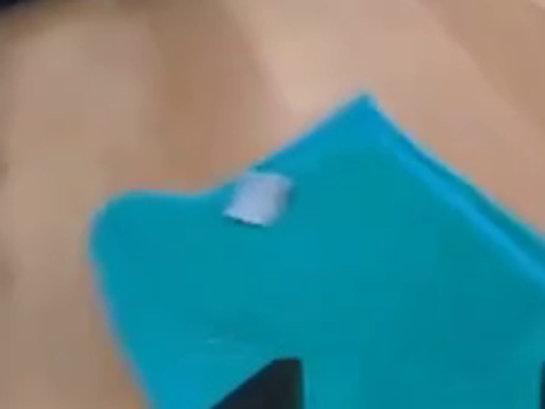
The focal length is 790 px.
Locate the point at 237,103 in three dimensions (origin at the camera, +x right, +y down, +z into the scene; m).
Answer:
(-0.016, -0.051, 0.414)

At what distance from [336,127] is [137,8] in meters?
0.213

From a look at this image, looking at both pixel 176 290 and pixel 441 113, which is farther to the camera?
pixel 441 113

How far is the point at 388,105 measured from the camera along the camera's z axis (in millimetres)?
378

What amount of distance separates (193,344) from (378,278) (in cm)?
7.4

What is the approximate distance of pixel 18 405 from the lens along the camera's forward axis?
299 mm

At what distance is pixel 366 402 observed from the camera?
0.256 meters

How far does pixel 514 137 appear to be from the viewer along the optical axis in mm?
337

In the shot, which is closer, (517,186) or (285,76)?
(517,186)

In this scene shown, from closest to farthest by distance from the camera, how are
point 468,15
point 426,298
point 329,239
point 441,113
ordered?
point 426,298
point 329,239
point 441,113
point 468,15

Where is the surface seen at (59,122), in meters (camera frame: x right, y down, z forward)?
(-0.113, -0.043, 0.447)

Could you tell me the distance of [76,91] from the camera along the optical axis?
470 millimetres

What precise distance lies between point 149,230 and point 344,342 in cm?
11.6

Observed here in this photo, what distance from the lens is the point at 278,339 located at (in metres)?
0.288

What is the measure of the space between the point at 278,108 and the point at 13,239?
0.459 ft

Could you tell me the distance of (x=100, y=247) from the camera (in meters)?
0.354

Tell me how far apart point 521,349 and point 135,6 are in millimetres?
371

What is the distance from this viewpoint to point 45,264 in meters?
0.359

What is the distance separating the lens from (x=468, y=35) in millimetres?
405

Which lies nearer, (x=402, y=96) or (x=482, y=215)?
(x=482, y=215)

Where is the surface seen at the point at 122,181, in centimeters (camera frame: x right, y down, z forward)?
(-7.0, -1.0, 38.9)

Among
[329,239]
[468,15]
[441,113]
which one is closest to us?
[329,239]

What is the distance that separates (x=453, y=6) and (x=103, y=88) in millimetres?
199
